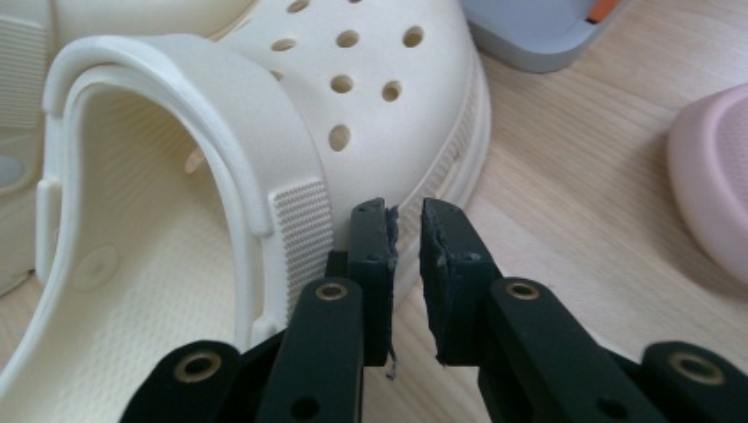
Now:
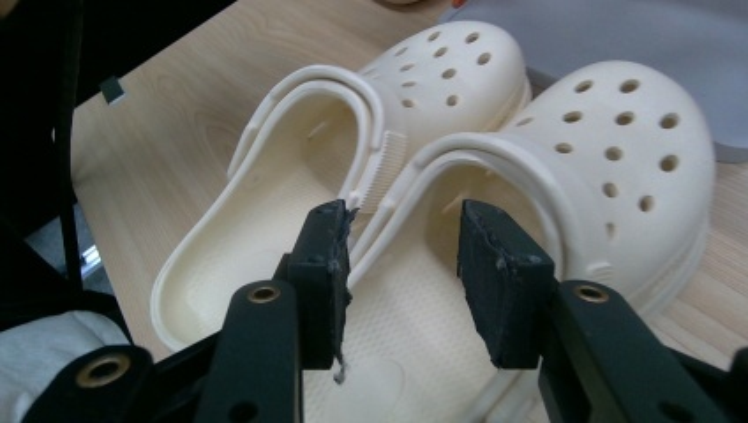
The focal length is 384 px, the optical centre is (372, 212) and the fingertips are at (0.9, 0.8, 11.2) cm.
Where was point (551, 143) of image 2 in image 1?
[269, 41]
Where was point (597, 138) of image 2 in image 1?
[326, 24]
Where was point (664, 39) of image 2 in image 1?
out of view
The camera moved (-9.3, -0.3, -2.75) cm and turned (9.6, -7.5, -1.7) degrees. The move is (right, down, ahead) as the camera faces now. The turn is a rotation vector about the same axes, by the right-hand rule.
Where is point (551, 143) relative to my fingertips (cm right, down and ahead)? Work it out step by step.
In image 1: (269, 41)
Lens distortion: small
Without the rotation = (269, 41) rotated by (-9.6, 7.5, 1.7) degrees = (329, 115)
Disparity in x = 329 - 551 = -222 px
Pixels from centre = 329 - 372 = -43 px
Depth = (focal length × move right - pixels from centre × move ahead) / disparity = (384 × (-9.3) - (-43) × (-2.75)) / (-222) = (-3571.2 - 118.25) / (-222) = -3689.45 / (-222) = 16.6 cm
Right of the camera = (x - centre x) × depth / focal length = (551 - 372) × 16.6 / 384 = 7.7 cm
Down from the camera = (y - centre y) × depth / focal length = (143 - 212) × 16.6 / 384 = -3.0 cm
Offset = (right, down, depth) - fingertips = (7.7, -3.0, 16.6) - (0.9, 0.8, 11.2) = (6.8, -3.8, 5.4) cm
Would closing now pinch that exact spot? no
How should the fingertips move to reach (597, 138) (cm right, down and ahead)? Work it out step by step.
In image 1: (326, 24)
Lens distortion: small
Without the rotation = (326, 24) rotated by (-9.6, 7.5, 1.7) degrees = (382, 99)
Disparity in x = 382 - 597 = -215 px
Pixels from centre = 382 - 372 = 10 px
Depth = (focal length × move right - pixels from centre × move ahead) / disparity = (384 × (-9.3) - 10 × (-2.75)) / (-215) = (-3571.2 - (-27.5)) / (-215) = -3543.7 / (-215) = 16.5 cm
Right of the camera = (x - centre x) × depth / focal length = (597 - 372) × 16.5 / 384 = 9.7 cm
Down from the camera = (y - centre y) × depth / focal length = (138 - 212) × 16.5 / 384 = -3.2 cm
Offset = (right, down, depth) - fingertips = (9.7, -3.2, 16.5) - (0.9, 0.8, 11.2) = (8.8, -4.0, 5.3) cm
Would closing now pinch that exact spot? no
